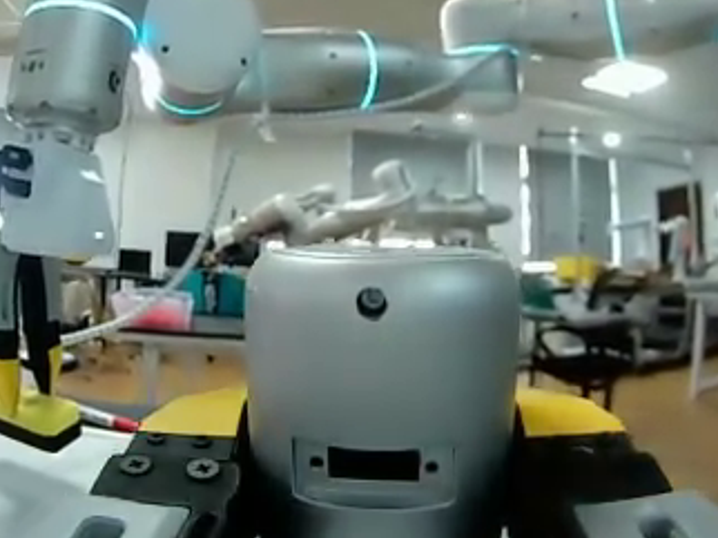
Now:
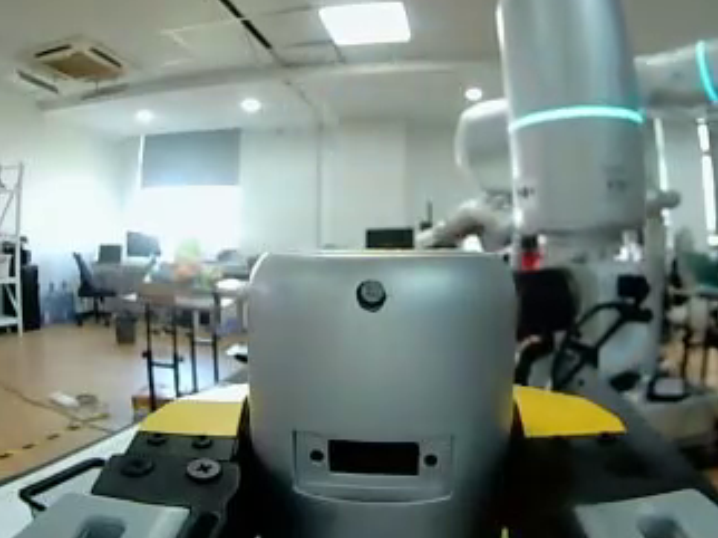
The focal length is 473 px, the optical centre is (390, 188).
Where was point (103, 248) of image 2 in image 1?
out of view
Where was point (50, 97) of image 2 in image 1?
out of view
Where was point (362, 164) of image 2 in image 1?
[168, 160]
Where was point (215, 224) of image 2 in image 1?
hidden
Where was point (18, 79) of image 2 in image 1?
out of view
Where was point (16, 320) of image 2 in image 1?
out of view
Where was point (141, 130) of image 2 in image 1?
out of view
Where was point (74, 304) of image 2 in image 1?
out of view
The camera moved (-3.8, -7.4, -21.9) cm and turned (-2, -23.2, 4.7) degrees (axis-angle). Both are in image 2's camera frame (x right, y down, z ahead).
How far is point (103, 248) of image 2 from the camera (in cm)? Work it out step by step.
In image 1: out of view, so can't triangulate
Depth by eye ≈ 482.2 cm
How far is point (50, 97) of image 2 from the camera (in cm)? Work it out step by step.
In image 1: out of view, so can't triangulate
Depth by eye ≈ 424.3 cm
